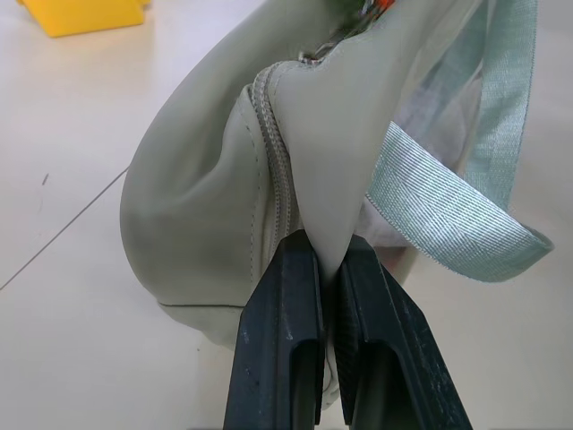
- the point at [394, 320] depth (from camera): 6 cm
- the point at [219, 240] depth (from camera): 10 cm
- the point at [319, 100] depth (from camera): 8 cm
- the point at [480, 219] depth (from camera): 9 cm
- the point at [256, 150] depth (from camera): 9 cm
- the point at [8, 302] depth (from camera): 22 cm
